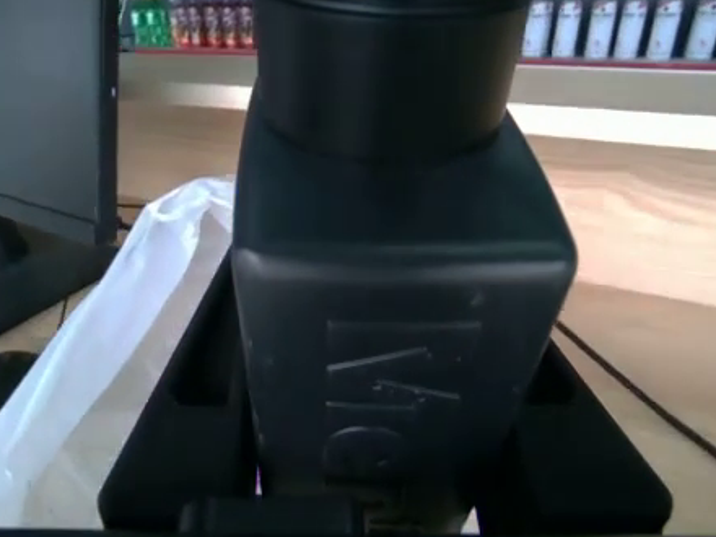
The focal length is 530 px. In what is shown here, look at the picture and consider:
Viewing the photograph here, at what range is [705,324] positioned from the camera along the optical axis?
0.42 metres

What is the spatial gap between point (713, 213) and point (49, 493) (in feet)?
1.52

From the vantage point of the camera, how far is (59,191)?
325 millimetres

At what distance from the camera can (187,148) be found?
1.837 ft

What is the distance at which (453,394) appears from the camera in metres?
0.07

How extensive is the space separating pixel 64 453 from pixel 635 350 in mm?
375

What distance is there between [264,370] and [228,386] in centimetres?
2.3

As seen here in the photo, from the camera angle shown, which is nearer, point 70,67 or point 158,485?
point 158,485

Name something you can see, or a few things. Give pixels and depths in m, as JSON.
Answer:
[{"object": "black bottle", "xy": [391, 298], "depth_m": 0.055}]

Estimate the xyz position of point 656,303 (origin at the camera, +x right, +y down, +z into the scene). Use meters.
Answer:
(0.236, 0.028, 0.442)

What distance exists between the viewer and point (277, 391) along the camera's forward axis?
0.211ft

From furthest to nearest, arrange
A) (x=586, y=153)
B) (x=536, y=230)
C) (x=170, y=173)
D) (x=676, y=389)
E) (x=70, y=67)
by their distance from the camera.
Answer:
(x=170, y=173) > (x=586, y=153) > (x=676, y=389) > (x=70, y=67) > (x=536, y=230)

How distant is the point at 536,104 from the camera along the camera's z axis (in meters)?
0.33

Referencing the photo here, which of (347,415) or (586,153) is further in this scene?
(586,153)

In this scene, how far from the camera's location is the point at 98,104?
29.5cm

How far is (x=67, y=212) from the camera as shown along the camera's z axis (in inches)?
12.86

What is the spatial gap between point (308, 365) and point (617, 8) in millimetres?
1960

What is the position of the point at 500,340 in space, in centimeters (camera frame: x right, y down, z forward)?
(1.6, 0.8, 6.1)
